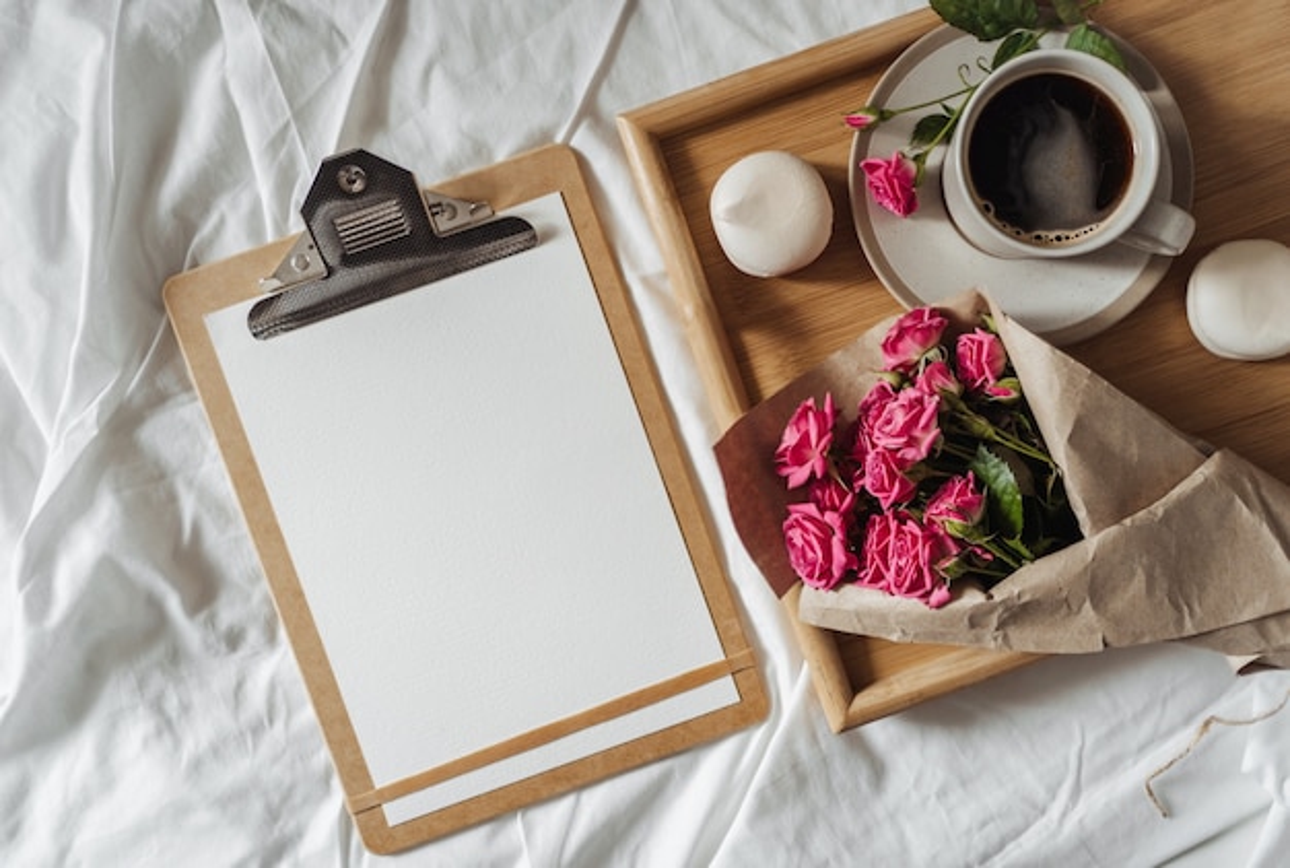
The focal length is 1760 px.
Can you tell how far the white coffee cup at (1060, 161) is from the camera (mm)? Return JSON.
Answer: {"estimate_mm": 638}
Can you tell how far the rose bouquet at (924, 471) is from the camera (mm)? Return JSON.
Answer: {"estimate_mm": 625}
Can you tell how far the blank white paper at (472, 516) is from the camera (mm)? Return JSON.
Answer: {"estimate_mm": 714}
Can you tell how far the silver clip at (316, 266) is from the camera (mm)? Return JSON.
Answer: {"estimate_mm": 703}
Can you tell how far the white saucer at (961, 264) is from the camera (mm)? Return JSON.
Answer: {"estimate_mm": 666}
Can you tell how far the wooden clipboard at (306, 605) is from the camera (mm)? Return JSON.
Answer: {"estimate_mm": 715}
